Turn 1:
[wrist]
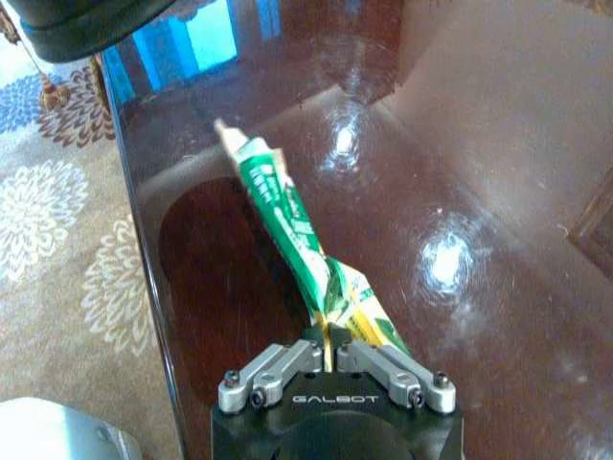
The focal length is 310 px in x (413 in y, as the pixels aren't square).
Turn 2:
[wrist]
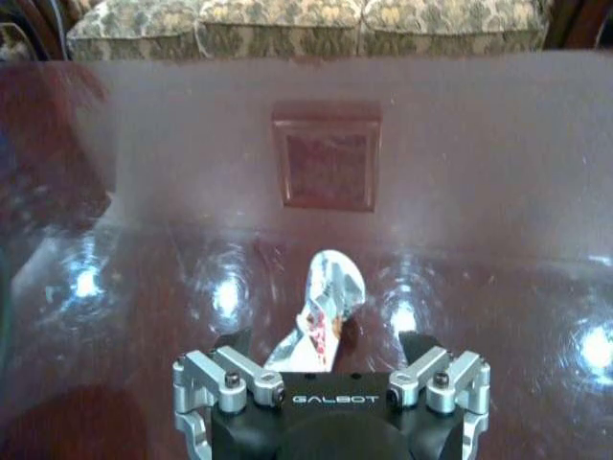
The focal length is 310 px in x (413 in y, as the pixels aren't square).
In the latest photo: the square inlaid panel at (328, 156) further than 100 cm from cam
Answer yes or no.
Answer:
no
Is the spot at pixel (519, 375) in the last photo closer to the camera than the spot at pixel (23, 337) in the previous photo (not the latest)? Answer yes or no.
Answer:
yes
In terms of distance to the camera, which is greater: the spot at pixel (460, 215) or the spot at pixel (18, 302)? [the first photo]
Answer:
the spot at pixel (18, 302)
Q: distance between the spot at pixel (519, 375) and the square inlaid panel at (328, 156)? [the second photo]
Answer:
32.4 cm
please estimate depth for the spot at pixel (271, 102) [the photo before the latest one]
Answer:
37.7 cm
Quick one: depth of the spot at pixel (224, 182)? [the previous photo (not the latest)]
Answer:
31.7 cm
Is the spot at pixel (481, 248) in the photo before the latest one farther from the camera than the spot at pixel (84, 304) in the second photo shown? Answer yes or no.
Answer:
no
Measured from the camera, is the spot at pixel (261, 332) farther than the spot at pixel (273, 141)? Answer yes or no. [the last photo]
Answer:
no
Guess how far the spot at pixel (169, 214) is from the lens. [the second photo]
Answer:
44.5 cm
